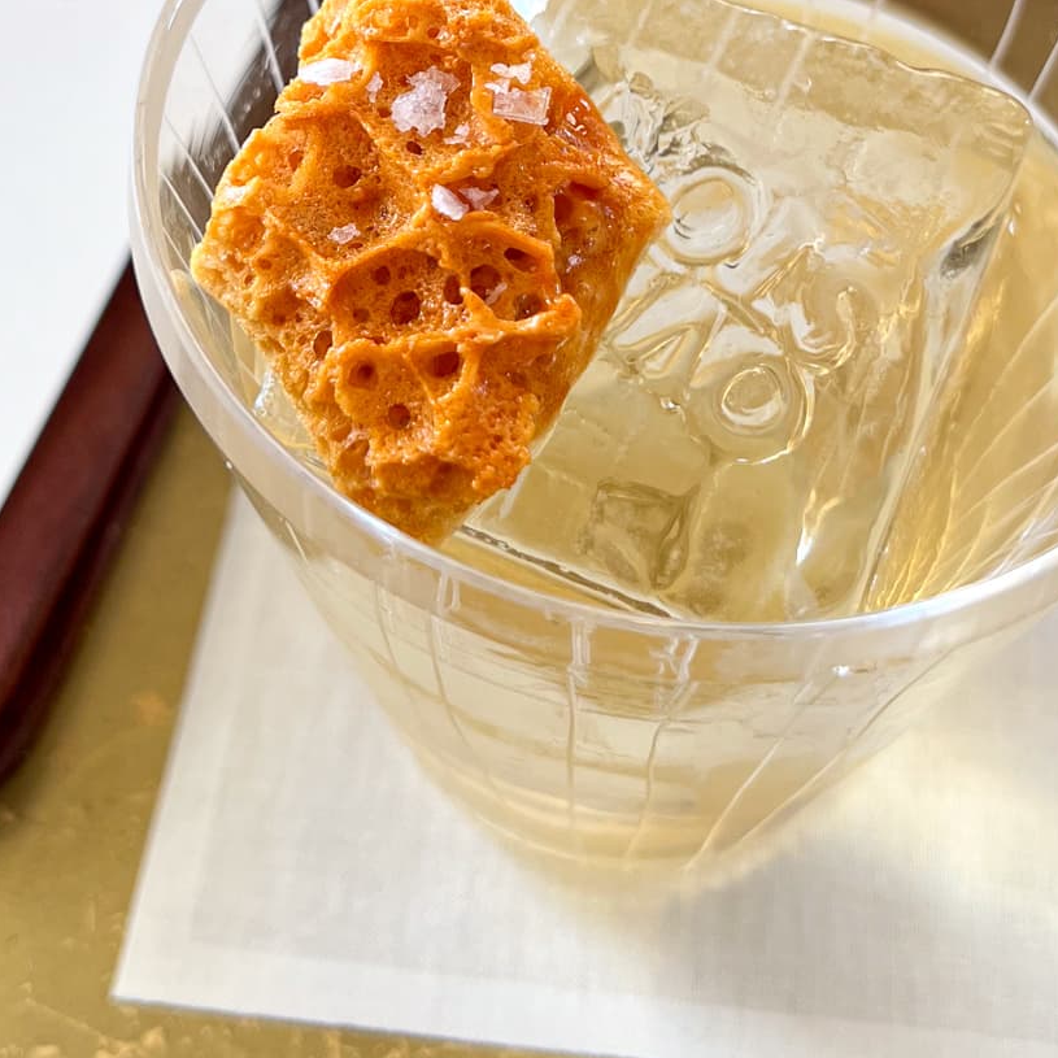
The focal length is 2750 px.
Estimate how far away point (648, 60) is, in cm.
24.0
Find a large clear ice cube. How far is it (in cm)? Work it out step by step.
Pixel: (756, 294)
Edges: (727, 615), (779, 20)
Size in pixels = sqrt((779 - 727)^2 + (615 - 20)^2) = 597 px
True size: about 5.0 cm
Depth = focal length * true size / size in pixels = 2750 * 5.0 / 597 = 23.0 cm
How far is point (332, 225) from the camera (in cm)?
19.9
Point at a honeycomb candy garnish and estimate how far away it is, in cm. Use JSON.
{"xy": [427, 227], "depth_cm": 19.5}
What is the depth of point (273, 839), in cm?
23.1
